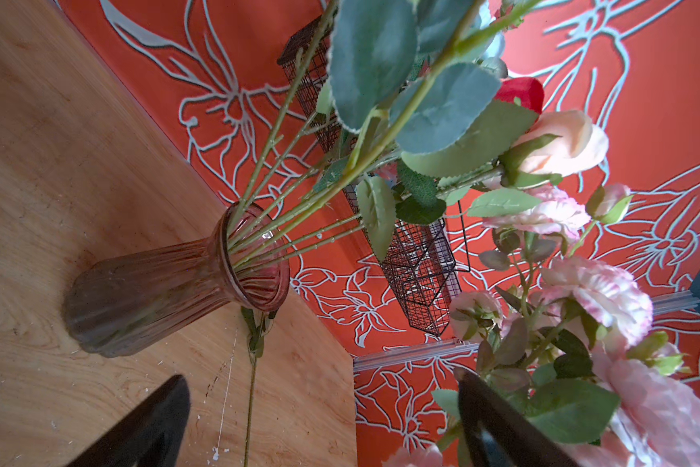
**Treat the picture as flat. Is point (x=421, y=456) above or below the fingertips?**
Below.

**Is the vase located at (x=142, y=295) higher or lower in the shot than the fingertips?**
Higher.

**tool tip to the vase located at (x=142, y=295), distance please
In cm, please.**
22.7 centimetres.

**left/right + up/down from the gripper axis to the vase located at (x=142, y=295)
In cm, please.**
Left 16.3 centimetres; down 7.2 centimetres.

